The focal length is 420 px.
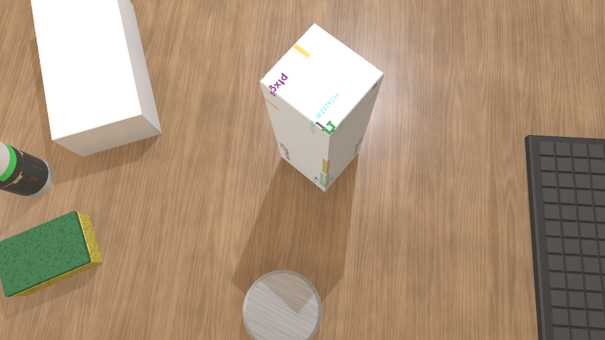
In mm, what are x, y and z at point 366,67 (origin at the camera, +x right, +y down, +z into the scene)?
(50, -80, 328)

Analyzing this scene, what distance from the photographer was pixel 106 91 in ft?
1.592

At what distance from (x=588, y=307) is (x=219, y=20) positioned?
0.564 metres

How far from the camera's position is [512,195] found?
50.4 cm

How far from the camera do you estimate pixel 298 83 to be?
32.6 centimetres

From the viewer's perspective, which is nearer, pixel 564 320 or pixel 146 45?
pixel 564 320

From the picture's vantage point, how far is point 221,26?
0.577m

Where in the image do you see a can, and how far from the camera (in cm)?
(282, 307), 44.7 cm

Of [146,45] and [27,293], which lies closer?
[27,293]

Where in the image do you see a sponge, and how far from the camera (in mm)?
(48, 254), 471 mm

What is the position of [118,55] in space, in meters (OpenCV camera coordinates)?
(-0.217, -0.135, 0.497)

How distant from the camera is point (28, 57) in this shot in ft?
1.887

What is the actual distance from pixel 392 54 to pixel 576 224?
0.980ft

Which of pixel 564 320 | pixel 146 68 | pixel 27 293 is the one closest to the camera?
pixel 564 320

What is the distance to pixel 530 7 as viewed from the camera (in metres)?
0.569

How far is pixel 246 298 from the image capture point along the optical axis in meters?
0.452

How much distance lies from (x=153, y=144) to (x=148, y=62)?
0.384ft

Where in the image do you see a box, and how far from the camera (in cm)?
[321,104], 32.1 cm

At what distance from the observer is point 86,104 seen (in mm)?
482

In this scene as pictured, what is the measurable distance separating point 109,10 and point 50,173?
0.212 meters
